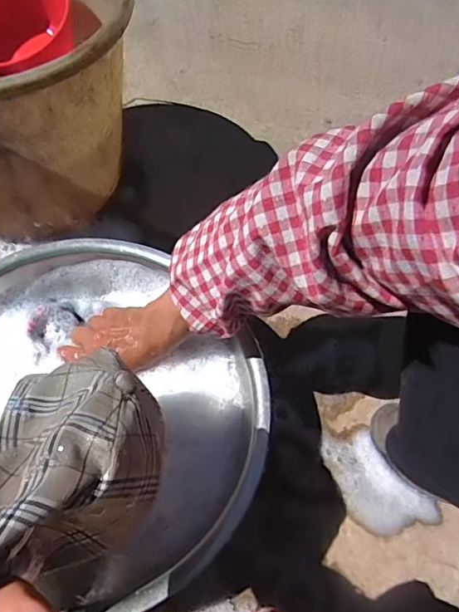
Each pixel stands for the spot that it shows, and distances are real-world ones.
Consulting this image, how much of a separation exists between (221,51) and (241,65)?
0.06 meters

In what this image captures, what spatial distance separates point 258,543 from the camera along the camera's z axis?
0.51 metres

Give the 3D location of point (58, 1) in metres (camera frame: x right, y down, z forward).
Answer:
(-0.226, -0.403, 0.602)

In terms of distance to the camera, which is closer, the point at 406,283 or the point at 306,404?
the point at 406,283

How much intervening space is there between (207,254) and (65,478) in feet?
0.67

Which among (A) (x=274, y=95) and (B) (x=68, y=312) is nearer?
(B) (x=68, y=312)

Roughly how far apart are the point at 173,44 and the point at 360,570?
93.1 cm

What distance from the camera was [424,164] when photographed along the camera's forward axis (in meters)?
0.24

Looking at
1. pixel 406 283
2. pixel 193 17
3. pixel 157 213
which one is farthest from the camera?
pixel 193 17

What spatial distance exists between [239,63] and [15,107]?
58.3cm

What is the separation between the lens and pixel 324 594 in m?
0.50

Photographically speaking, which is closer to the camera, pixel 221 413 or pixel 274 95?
pixel 221 413

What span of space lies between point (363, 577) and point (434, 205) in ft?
1.36

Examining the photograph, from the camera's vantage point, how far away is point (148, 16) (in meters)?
0.97

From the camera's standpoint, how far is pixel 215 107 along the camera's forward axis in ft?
2.77

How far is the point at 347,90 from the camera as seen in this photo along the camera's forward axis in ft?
2.94

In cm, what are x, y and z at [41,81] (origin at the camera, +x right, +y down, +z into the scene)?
(-17.3, -20.8, 42.2)

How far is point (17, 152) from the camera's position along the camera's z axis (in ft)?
1.63

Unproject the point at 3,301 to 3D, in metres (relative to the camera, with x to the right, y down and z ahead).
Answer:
(-0.262, -0.006, 0.537)

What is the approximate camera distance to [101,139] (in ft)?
1.87

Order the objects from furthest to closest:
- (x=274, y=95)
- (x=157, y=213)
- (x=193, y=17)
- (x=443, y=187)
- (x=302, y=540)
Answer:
(x=193, y=17)
(x=274, y=95)
(x=157, y=213)
(x=302, y=540)
(x=443, y=187)

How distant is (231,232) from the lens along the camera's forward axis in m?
0.36

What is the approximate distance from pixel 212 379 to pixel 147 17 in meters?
0.83
